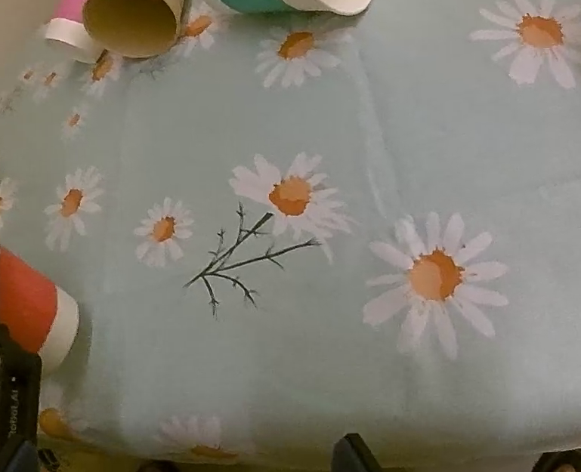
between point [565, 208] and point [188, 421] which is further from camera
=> point [188, 421]
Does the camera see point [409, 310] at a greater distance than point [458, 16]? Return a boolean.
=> false
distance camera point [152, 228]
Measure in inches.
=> 9.7
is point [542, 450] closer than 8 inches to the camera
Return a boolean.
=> true
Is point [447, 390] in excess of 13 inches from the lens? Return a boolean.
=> false
